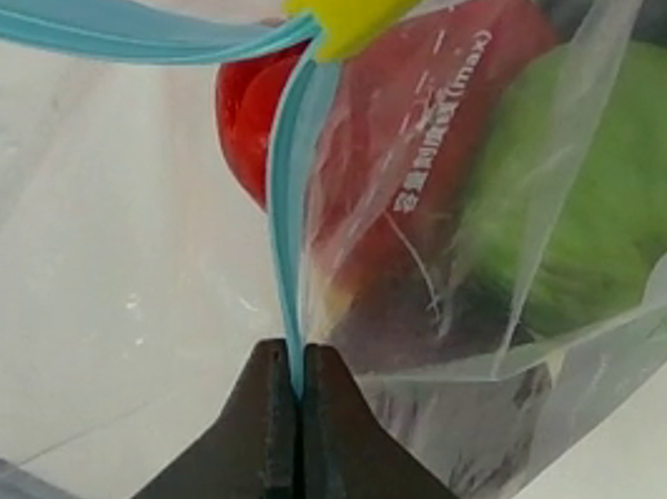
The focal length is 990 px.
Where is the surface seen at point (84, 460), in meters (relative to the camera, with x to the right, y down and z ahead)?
(-0.160, 0.135, 0.626)

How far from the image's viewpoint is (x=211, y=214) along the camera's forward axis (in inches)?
19.60

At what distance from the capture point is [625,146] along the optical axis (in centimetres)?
27.5

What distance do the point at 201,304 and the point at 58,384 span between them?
0.16 metres

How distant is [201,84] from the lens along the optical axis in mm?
488

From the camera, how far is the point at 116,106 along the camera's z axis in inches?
21.36

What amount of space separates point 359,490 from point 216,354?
0.44 m

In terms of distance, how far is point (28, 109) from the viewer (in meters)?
0.60

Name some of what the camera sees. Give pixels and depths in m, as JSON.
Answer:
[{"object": "bag", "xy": [126, 204], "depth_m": 0.550}]

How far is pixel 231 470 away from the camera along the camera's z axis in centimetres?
9.5

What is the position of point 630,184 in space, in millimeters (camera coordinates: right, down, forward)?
(83, -18, 277)

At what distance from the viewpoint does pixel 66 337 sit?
2.012 feet

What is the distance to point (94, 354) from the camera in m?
0.60
